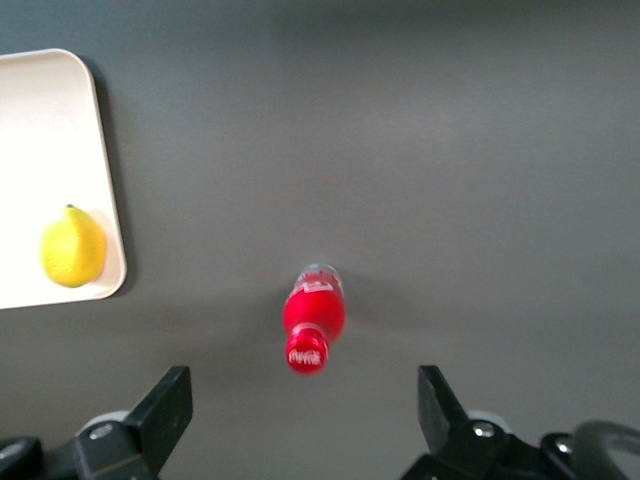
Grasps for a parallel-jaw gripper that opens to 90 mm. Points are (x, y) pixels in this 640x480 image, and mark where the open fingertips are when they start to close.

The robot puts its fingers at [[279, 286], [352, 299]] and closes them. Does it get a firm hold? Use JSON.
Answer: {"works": false, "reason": "misses"}

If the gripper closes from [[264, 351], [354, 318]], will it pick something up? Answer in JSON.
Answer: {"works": true}

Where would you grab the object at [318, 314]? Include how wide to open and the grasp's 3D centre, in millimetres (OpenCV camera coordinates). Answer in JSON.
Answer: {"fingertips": [[274, 322], [346, 335]], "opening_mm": 50, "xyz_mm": [-10, 60, 261]}

